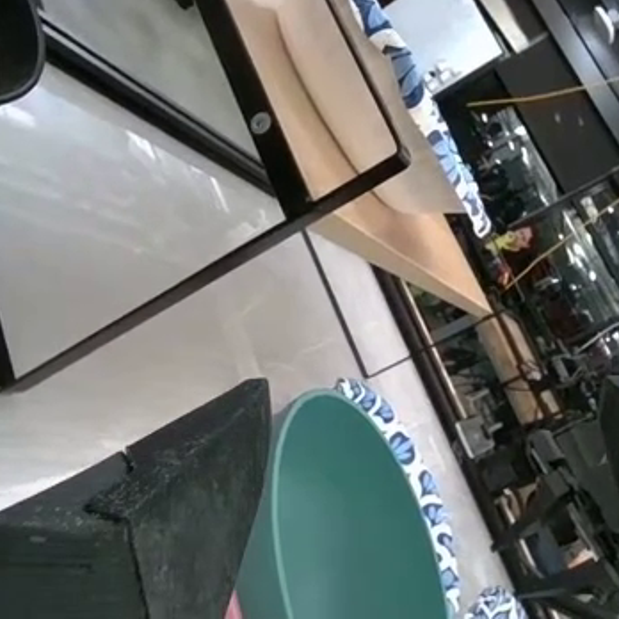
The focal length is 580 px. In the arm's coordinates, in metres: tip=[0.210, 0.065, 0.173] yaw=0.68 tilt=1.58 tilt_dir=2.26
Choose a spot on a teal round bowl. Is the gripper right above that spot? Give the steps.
Teal round bowl: pixel (337, 564)
Where the gripper would land: left of the image
Error right in the image ≈ 0.123 m
Error up in the image ≈ 0.127 m
Image right, in the arm's axes = (cos(yaw), sin(yaw)) = (cos(0.68), sin(0.68)) = (0.778, 0.629)
Image up, in the arm's axes = (-sin(yaw), cos(yaw)) = (-0.629, 0.778)
Move = error right × image right + error up × image up = 0.123 × (0.778, 0.629) + 0.127 × (-0.629, 0.778) = (0.016, 0.176) m
New position = tip + move = (0.210, 0.065) + (0.016, 0.176) = (0.226, 0.241) m
Distance to move = √(0.016² + 0.176²) = 0.177 m
Lined up (within 0.02 m)? 0.177 ≥ 0.02, so no
